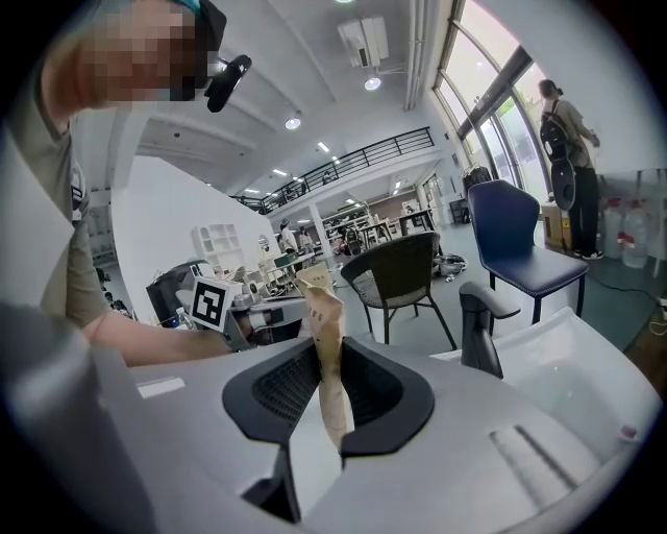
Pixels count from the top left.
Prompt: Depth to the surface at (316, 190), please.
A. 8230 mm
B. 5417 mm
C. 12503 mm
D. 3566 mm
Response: B

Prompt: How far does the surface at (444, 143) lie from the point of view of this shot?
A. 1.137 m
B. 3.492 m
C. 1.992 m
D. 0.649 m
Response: B

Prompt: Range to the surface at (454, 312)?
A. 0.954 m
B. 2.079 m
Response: A

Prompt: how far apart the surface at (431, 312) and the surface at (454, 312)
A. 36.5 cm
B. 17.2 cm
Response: B

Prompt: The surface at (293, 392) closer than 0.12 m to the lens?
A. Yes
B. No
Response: A

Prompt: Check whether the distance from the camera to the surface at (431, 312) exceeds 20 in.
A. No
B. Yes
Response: B

